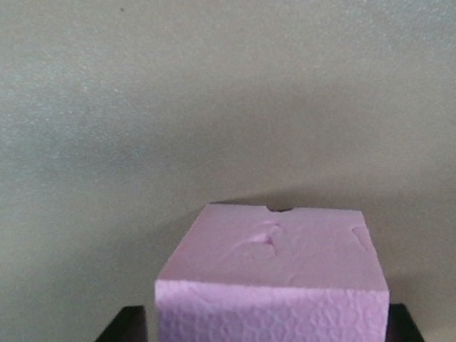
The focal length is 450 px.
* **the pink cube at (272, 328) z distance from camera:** 0.113 metres.
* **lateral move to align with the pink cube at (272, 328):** Right 0.005 metres.
